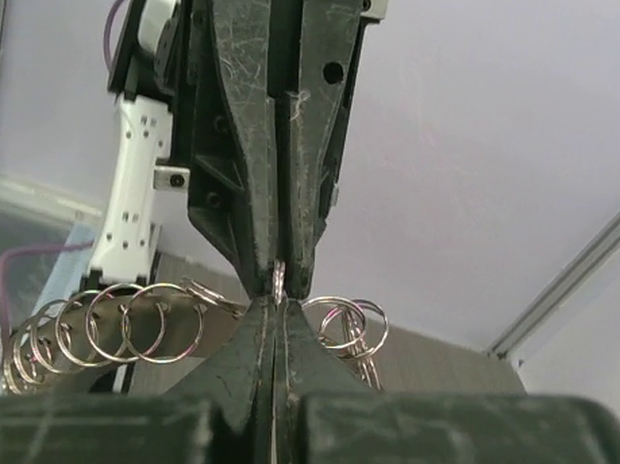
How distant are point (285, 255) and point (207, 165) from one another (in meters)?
0.050

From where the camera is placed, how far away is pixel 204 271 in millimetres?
849

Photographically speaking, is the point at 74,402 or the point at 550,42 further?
the point at 550,42

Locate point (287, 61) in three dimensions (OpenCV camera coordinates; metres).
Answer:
(-0.008, -0.060, 0.187)

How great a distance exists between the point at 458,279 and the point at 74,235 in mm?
667

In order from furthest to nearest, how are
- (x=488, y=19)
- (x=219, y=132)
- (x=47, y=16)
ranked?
1. (x=488, y=19)
2. (x=47, y=16)
3. (x=219, y=132)

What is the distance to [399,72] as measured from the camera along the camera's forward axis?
0.766m

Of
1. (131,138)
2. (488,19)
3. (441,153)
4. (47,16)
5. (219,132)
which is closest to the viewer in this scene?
(219,132)

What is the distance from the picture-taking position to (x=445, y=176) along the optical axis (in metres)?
0.867

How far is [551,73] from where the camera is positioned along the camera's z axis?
783 millimetres

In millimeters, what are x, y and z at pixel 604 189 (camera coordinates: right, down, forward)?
(487, -70, 901)

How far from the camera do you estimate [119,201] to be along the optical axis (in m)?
0.529

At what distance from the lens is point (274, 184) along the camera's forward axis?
0.160 meters

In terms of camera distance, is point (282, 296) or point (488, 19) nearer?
point (282, 296)

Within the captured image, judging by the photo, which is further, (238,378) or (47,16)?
(47,16)

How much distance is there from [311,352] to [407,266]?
88.4cm

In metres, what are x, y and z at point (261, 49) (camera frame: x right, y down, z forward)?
(-0.016, -0.060, 0.174)

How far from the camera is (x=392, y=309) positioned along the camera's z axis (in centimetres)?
102.3

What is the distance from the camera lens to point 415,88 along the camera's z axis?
2.561 ft

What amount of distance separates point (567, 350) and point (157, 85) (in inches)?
33.01

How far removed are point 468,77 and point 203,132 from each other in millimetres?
674

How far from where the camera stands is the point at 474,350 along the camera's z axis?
108.2 centimetres

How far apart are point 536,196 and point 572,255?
0.522 feet
